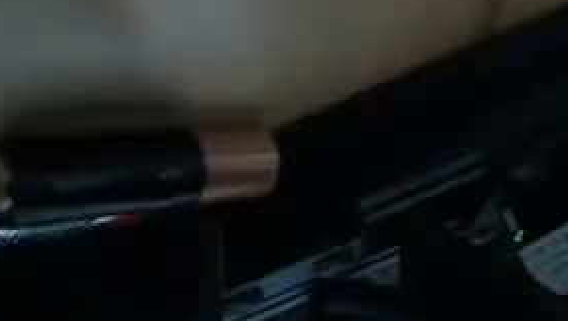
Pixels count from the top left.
Input: Distance from pixel x=230, y=72 to pixel x=544, y=153? In inches, please. Number only.
Output: 2.9
Input: Pixel x=451, y=248 is how far from the camera? In inches, please. Number only.
Output: 3.7
Input: Between pixel x=230, y=72 and pixel x=301, y=126, which is nearer the lens?
Output: pixel x=230, y=72
Input: what depth is pixel x=544, y=153 at
In inches, please. Number only.
Output: 5.6
Input: How far from the camera would you say pixel x=118, y=185 is? In inches, please. Number only.
Output: 4.1
Input: Depth reading at pixel x=181, y=153? In inches, please. Number only.
Output: 4.3
